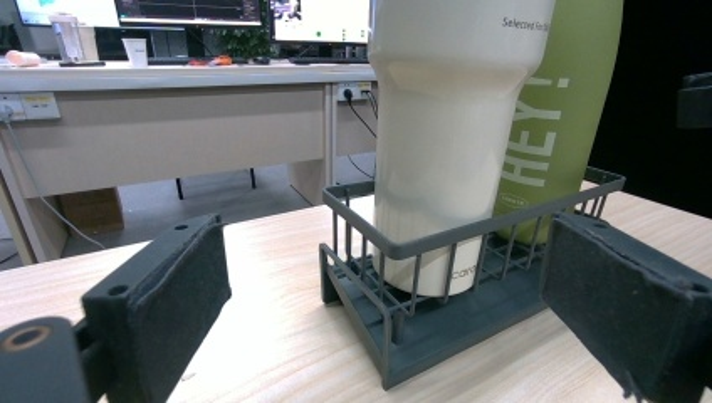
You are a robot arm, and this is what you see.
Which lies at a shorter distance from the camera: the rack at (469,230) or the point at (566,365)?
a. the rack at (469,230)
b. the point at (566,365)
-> a
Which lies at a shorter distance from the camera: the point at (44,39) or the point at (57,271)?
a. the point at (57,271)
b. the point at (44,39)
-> a
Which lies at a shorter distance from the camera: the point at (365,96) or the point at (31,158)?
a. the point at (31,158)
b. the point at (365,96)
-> a
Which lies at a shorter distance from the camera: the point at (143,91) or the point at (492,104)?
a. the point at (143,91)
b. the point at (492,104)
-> b
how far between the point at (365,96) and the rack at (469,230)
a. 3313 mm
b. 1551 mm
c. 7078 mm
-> b
